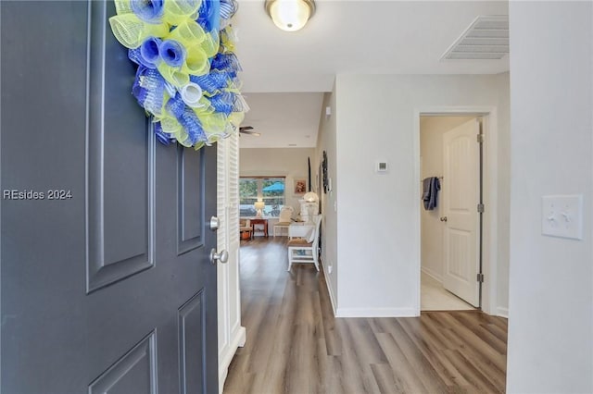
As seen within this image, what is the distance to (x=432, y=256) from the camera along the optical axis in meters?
4.00

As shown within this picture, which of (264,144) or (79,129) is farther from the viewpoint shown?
(264,144)

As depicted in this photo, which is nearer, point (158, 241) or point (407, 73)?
point (158, 241)

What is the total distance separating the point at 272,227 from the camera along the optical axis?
29.0ft

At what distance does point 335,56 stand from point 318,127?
3.41 metres

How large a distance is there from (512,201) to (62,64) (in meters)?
1.31

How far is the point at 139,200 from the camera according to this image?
68cm

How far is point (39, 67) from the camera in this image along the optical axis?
1.39 ft

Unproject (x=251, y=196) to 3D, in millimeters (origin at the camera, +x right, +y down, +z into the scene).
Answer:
(-1518, -16, 9133)

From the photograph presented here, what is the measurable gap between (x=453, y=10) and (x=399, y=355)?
2.46m

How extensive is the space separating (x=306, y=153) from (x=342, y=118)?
5.97m

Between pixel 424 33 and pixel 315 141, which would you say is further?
pixel 315 141

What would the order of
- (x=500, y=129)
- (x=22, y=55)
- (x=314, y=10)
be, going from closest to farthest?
(x=22, y=55)
(x=314, y=10)
(x=500, y=129)

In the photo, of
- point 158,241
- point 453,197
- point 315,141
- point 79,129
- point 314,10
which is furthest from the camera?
point 315,141

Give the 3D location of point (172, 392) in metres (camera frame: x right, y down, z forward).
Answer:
(-0.37, 0.59, 0.82)

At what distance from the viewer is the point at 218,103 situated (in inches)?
28.8

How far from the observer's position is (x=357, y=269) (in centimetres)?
274

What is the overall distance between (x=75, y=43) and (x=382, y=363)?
2.29 m

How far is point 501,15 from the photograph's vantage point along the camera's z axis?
5.94 ft

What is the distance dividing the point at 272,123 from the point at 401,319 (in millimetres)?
4180

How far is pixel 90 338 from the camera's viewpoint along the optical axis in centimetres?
52

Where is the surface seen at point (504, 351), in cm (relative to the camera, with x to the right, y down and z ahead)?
(159, 119, 207)

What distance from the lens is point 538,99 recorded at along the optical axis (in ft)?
2.76
